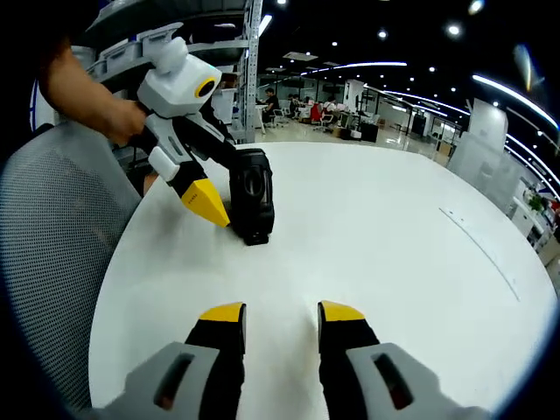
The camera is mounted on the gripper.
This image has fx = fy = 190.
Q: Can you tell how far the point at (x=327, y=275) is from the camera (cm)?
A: It's 17.1 centimetres away.
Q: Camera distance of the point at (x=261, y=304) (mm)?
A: 143 millimetres from the camera.
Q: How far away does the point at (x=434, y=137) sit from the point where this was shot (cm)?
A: 407.5 centimetres.
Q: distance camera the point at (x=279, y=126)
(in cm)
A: Approximately 448.3 centimetres.
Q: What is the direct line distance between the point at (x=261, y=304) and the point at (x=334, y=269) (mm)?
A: Roughly 80 millimetres in a straight line.
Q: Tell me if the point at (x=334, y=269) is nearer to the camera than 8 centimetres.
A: No
